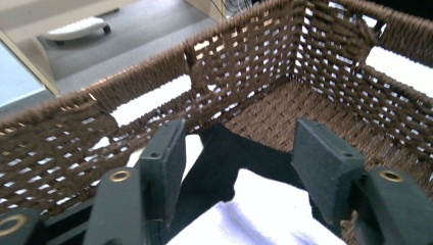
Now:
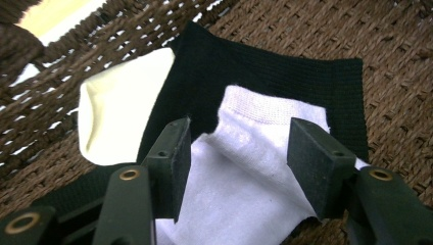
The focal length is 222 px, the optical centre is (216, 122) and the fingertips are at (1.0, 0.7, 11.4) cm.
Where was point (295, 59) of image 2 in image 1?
[287, 154]
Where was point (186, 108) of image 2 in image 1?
[209, 181]
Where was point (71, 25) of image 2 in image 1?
[139, 115]
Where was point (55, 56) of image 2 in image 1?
[122, 134]
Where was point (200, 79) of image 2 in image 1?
[221, 161]
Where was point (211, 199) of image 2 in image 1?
out of view
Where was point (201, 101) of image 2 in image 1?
[221, 178]
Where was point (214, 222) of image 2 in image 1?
out of view
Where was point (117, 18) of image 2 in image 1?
[169, 114]
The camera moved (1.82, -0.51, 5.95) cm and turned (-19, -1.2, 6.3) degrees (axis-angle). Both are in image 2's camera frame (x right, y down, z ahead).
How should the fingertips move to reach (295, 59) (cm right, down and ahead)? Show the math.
Same point in image 1: (287, 154)
Lens distortion: small
Corrected for the turn = (287, 154) rotated by (19, 1.2, -6.3) degrees = (292, 71)
Parallax in y = 71 − 59 = 12 px
Pixels from centre = 71 − 122 = -51 px
Depth = (focal length × move down − pixels from centre × move ahead) ÷ parallax = (222 × (-0.51) − (-51) × 5.95) ÷ 12 = (-113.22 − (-303.45)) ÷ 12 = 190.23 ÷ 12 = 15.9 cm
Right of the camera = (x − centre x) × depth ÷ focal length = (295 − 216) × 15.9 ÷ 222 = 5.7 cm
Down from the camera = (y − centre y) × depth ÷ focal length = (59 − 122) × 15.9 ÷ 222 = -4.5 cm
From the fingertips = (right, down, depth) − fingertips = (5.7, -4.5, 15.9) − (1.0, 0.7, 11.4) = (4.7, -5.2, 4.5) cm
If I closed now, would that point be between the fingertips? no
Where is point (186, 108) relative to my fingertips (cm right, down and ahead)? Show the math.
Same point in image 1: (209, 181)
Lens distortion: small
Corrected for the turn = (209, 181) rotated by (19, 1.2, -6.3) degrees = (216, 106)
Parallax in x = 216 − 186 = 30 px
Pixels from centre = 216 − 216 = 0 px
Depth = (focal length × move right − pixels from centre × move ahead) ÷ parallax = (222 × 1.82 − 0 × 5.95) ÷ 30 = (404.04 − 0) ÷ 30 = 404.04 ÷ 30 = 13.5 cm
Right of the camera = (x − centre x) × depth ÷ focal length = (186 − 216) × 13.5 ÷ 222 = -1.8 cm
Down from the camera = (y − centre y) × depth ÷ focal length = (108 − 122) × 13.5 ÷ 222 = -0.9 cm
From the fingertips = (right, down, depth) − fingertips = (-1.8, -0.9, 13.5) − (1.0, 0.7, 11.4) = (-2.8, -1.6, 2.1) cm
If I closed now, would that point be between the fingertips? no
